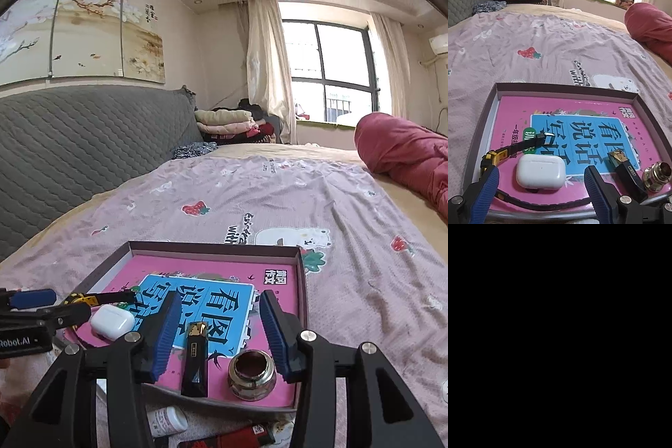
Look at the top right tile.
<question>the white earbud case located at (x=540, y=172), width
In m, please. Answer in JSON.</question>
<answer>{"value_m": 0.059}</answer>
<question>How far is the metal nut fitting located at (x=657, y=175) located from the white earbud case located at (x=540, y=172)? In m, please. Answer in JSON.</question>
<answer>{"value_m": 0.163}</answer>
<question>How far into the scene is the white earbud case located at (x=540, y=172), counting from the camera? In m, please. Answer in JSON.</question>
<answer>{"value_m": 0.178}</answer>
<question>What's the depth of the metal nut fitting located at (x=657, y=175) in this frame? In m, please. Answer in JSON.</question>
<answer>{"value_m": 0.172}</answer>
